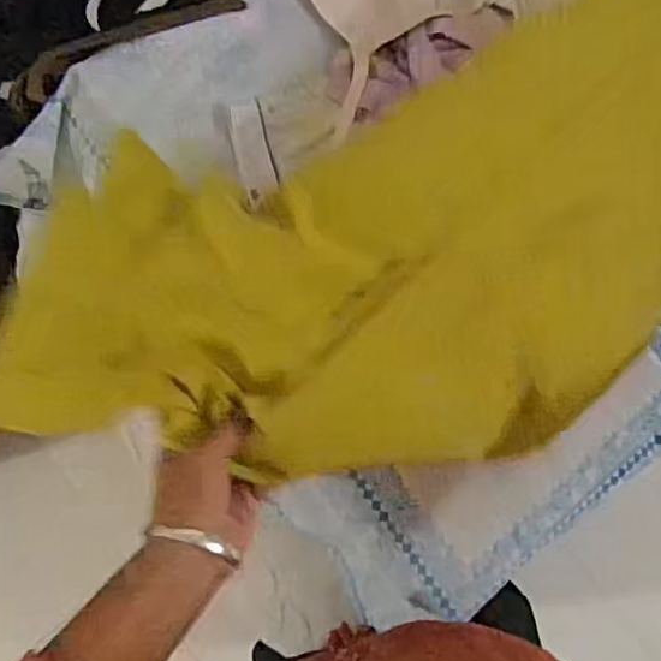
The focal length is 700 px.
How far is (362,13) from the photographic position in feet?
2.174

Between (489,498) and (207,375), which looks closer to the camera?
(207,375)

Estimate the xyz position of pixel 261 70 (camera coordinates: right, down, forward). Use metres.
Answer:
(-0.061, -0.230, 0.623)

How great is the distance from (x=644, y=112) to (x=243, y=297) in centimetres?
31.4

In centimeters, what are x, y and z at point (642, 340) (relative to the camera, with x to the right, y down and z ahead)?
(20.1, 0.7, 45.8)

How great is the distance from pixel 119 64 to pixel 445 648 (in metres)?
0.531

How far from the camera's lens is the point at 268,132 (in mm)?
610

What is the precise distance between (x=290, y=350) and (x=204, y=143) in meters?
0.243

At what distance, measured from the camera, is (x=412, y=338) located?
0.455 metres

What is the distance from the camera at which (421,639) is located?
456mm

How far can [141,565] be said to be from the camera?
0.385 m

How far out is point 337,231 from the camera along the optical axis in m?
0.472

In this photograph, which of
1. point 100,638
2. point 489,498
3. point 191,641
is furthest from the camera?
point 191,641

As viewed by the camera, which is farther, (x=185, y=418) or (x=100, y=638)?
(x=185, y=418)

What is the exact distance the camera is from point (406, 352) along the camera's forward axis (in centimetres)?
45.4

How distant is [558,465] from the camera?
56.7 centimetres

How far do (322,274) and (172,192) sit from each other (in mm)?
122

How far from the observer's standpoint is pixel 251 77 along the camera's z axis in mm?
621

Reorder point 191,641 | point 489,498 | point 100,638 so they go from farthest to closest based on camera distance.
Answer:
point 191,641, point 489,498, point 100,638

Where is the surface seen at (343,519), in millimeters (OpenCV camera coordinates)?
(10, 154, 574)

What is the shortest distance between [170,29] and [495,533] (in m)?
0.517

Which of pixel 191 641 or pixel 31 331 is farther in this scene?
pixel 191 641

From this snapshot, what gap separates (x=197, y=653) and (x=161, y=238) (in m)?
0.817
